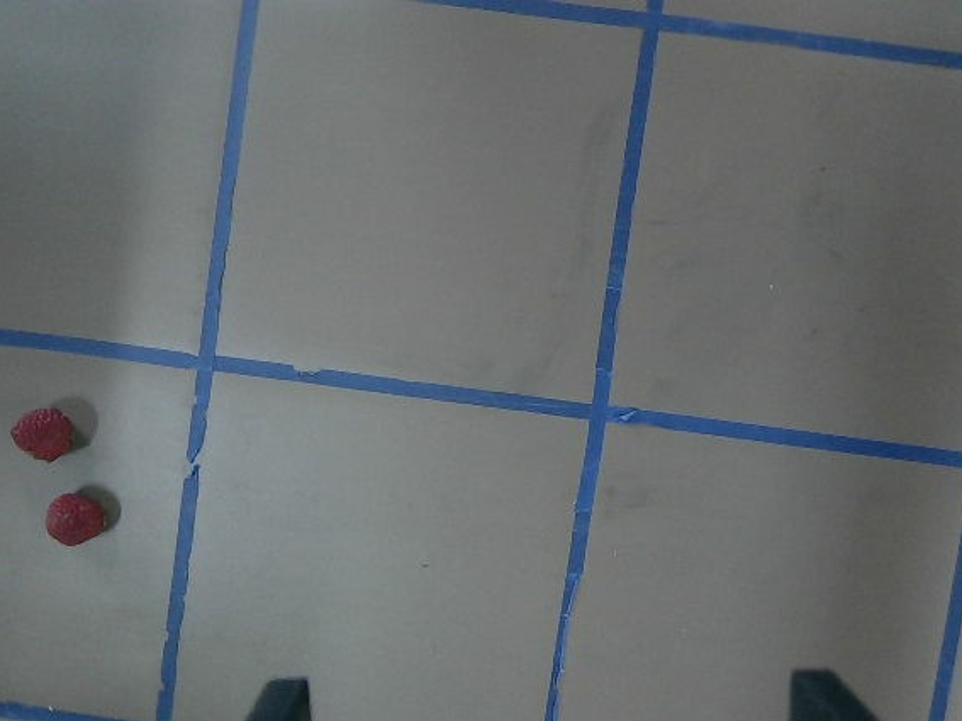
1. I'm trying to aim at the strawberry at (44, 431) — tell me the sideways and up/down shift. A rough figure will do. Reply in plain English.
27 centimeters left and 1 centimeter up to line up with the strawberry at (44, 431).
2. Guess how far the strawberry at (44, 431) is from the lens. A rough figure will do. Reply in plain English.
That's 46 centimeters.
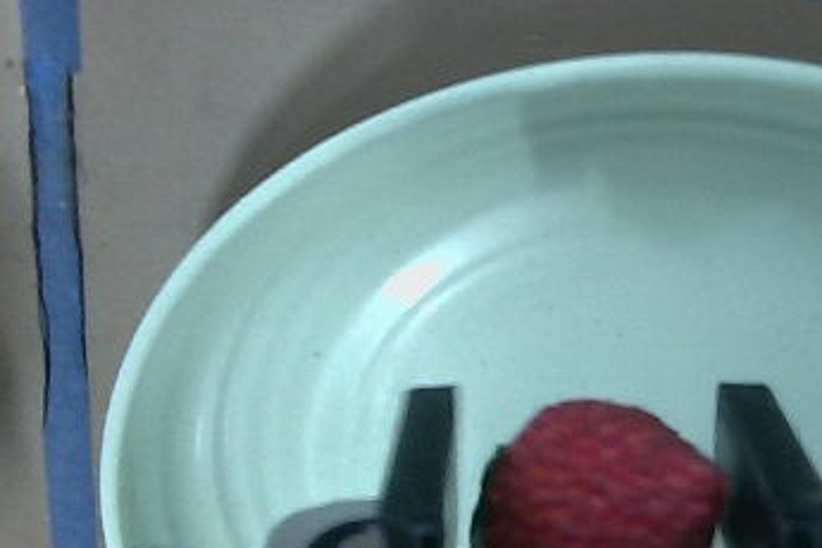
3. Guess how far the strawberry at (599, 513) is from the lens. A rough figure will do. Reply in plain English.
That's 14 centimeters.
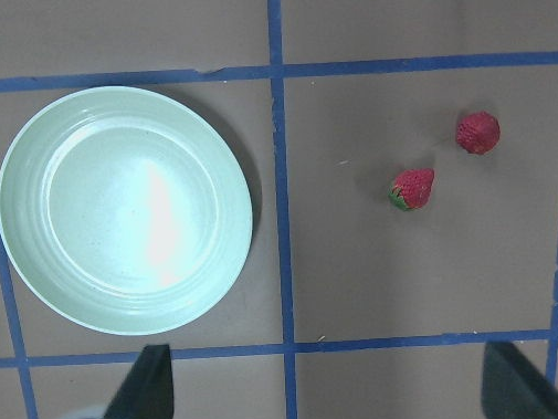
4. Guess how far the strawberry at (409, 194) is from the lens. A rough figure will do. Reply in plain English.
That's 40 centimeters.
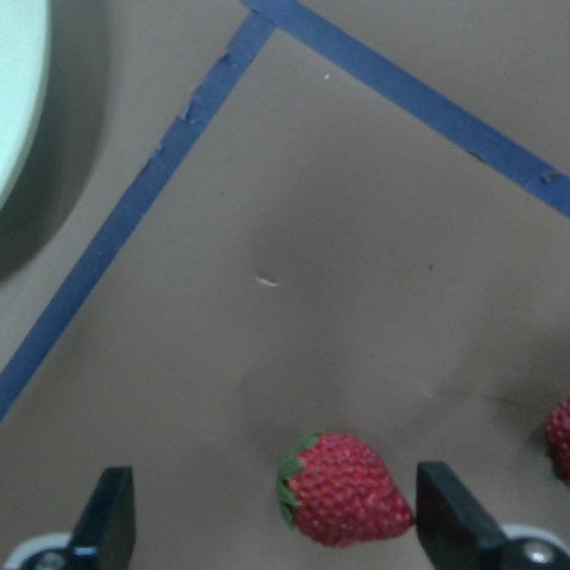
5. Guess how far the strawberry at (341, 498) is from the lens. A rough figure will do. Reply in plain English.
That's 15 centimeters.
